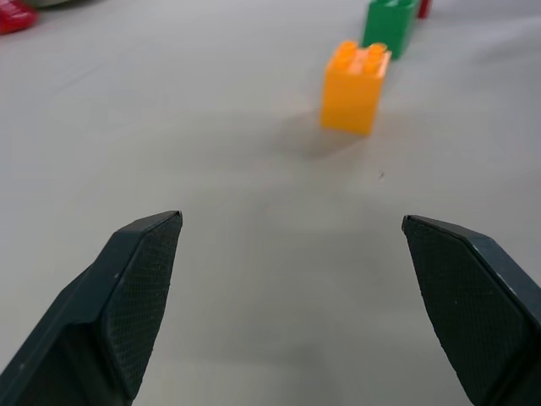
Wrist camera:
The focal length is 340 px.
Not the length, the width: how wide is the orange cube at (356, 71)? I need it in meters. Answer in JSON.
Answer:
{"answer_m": 0.031}
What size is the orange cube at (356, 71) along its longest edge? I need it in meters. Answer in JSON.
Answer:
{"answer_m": 0.051}
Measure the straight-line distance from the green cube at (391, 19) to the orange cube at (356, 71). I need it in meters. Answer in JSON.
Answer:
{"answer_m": 0.100}
